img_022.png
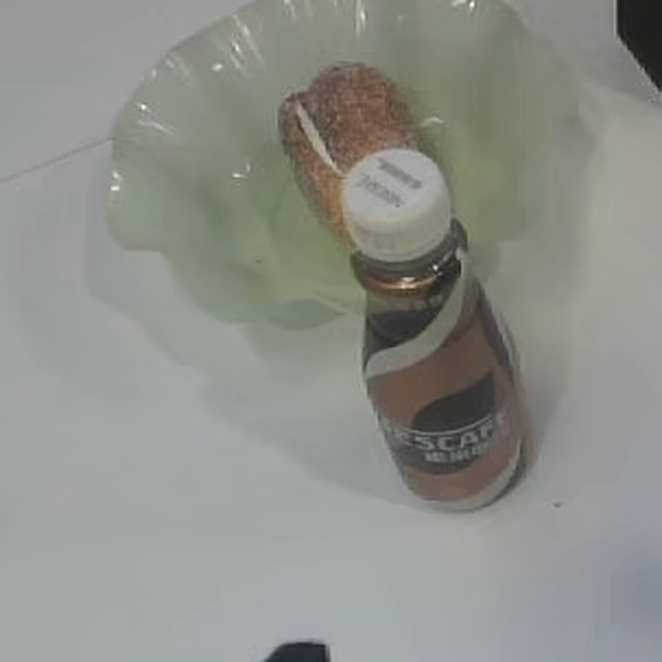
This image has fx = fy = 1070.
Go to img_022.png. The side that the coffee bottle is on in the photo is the right.
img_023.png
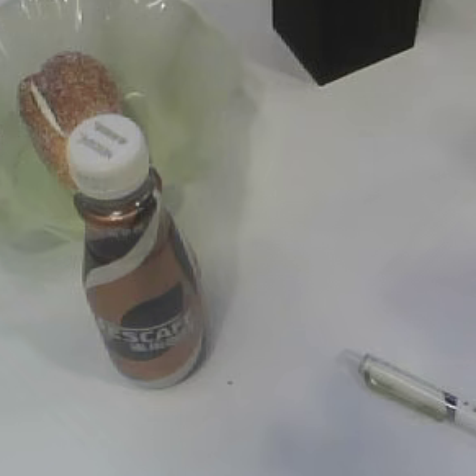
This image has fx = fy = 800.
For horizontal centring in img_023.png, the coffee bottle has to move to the right.
